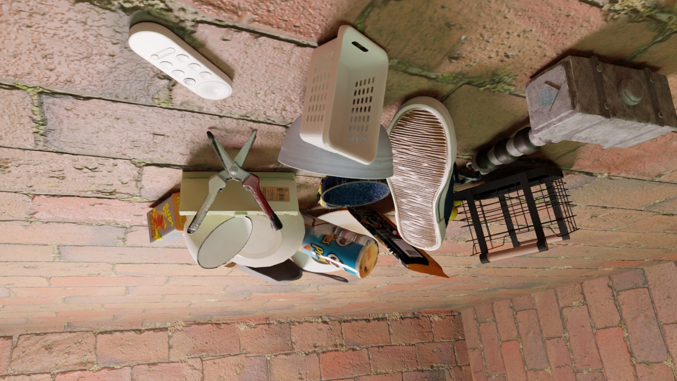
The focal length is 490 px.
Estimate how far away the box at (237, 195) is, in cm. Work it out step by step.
Edge pixels: (180, 193), (297, 193)
True size ~ 19.3 cm
Size in the image = 297 - 180 = 117 px
Distance from the camera = focal length * true size / size in the image = 490 * 19.3 / 117 = 80.8 cm
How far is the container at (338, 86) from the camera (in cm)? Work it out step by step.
Edge pixels: (353, 26), (333, 152)
True size ~ 13.5 cm
Size in the image = sqrt((353 - 333)**2 + (152 - 26)**2) = 128 px
Distance from the camera = focal length * true size / size in the image = 490 * 13.5 / 128 = 51.7 cm
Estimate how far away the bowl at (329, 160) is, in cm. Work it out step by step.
Edge pixels: (281, 142), (392, 155)
True size ~ 14.1 cm
Size in the image = sqrt((392 - 281)**2 + (155 - 142)**2) = 112 px
Distance from the camera = focal length * true size / size in the image = 490 * 14.1 / 112 = 61.7 cm
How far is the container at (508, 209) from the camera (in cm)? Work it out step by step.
Edge pixels: (462, 227), (569, 199)
True size ~ 20.2 cm
Size in the image = sqrt((569 - 462)**2 + (227 - 199)**2) = 111 px
Distance from the camera = focal length * true size / size in the image = 490 * 20.2 / 111 = 89.2 cm
